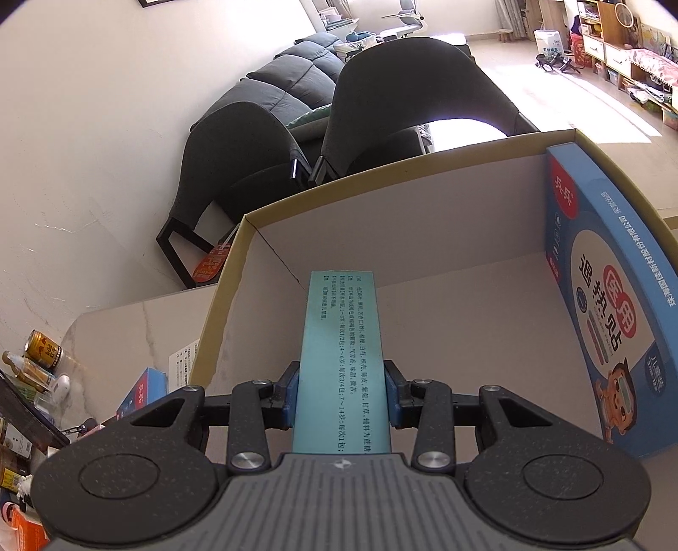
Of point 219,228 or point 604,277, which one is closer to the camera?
point 604,277

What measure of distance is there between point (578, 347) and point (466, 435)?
0.102 m

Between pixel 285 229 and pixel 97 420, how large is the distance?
1.326 ft

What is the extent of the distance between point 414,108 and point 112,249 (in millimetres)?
899

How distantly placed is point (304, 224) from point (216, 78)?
1.484 m

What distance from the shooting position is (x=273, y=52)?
1.717 meters

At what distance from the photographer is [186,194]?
36.39 inches

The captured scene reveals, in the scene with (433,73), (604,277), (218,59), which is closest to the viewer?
(604,277)

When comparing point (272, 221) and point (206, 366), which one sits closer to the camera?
point (206, 366)

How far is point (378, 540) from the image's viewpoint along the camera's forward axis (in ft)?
0.123

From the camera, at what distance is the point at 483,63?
2.397 m

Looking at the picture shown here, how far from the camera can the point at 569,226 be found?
15.4 cm

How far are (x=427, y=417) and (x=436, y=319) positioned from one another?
0.557 ft

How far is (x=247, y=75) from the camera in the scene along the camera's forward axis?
132.5 centimetres

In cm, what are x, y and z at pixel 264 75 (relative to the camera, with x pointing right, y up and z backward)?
(-40.5, 114.2, -134.6)

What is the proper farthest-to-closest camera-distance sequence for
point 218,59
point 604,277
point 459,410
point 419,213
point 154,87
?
point 218,59, point 154,87, point 419,213, point 604,277, point 459,410

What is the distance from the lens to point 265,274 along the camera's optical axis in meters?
0.224

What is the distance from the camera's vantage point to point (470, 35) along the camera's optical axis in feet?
9.473

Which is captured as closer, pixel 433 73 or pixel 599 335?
pixel 599 335

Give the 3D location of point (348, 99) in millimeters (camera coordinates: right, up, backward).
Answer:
(18, 477, -680)

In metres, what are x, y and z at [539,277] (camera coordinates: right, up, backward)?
(0.156, 0.012, -0.215)

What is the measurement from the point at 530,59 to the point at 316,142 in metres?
3.102

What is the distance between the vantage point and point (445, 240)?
0.736ft
